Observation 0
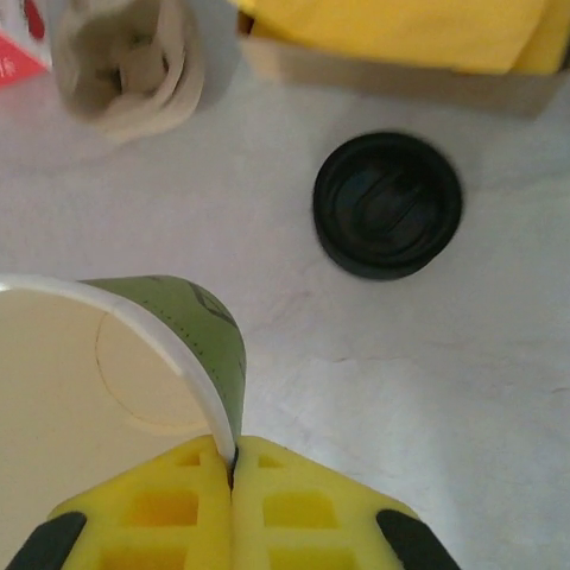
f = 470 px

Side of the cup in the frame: left.
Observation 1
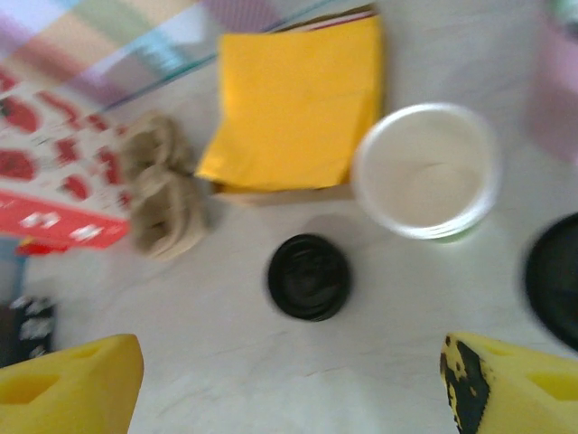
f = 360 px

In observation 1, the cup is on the right.
